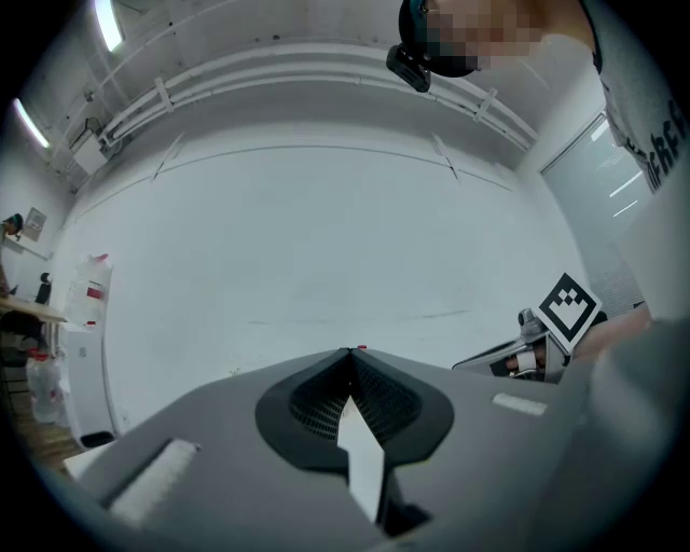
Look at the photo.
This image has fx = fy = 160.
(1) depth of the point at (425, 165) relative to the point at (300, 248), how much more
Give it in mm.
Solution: Roughly 289 millimeters
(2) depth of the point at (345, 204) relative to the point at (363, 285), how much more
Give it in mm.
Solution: Roughly 107 millimeters
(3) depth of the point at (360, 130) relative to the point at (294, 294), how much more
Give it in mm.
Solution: Roughly 397 millimeters
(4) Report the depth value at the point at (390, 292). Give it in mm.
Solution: Roughly 669 millimeters
